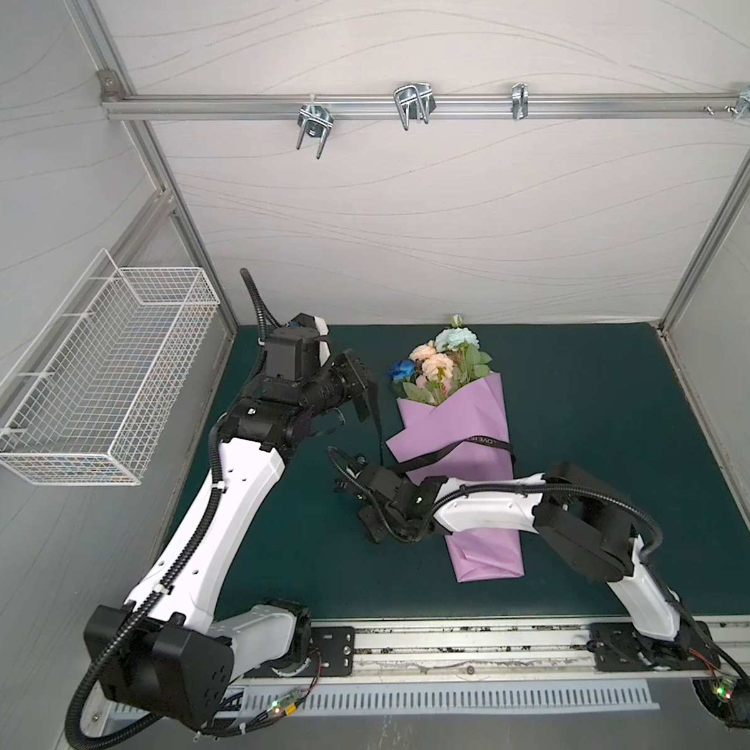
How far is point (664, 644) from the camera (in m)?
0.642
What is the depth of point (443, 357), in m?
1.102
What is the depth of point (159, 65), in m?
0.802
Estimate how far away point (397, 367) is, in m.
1.084
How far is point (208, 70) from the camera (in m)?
0.801
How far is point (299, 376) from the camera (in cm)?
56.6
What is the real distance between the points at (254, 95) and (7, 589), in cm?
85.9
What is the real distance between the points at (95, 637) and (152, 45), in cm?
88.9
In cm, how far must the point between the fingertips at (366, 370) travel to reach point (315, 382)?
15.9
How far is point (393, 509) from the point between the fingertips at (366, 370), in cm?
23.1
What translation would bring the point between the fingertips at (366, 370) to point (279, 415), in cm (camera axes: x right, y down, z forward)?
-6.1, 5.0, -25.6
